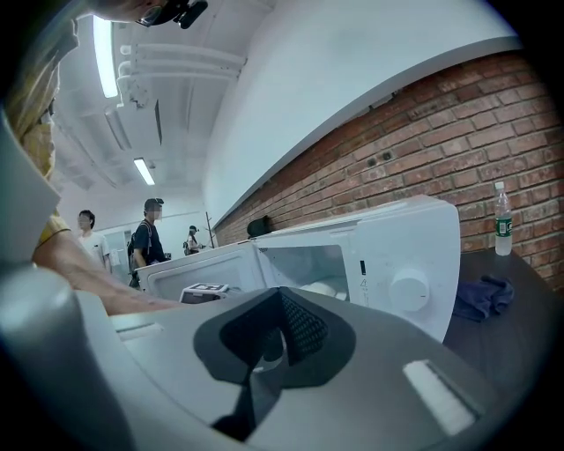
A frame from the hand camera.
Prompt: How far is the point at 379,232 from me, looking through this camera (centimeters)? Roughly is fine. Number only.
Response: 12

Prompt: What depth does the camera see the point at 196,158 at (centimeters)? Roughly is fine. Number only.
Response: 278

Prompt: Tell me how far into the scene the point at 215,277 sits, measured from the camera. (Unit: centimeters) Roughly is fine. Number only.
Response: 35

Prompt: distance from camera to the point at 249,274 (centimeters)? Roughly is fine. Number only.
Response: 40

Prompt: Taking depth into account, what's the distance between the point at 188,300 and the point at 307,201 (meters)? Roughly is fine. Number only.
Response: 0.80

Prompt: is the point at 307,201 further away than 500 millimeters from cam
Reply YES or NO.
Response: YES

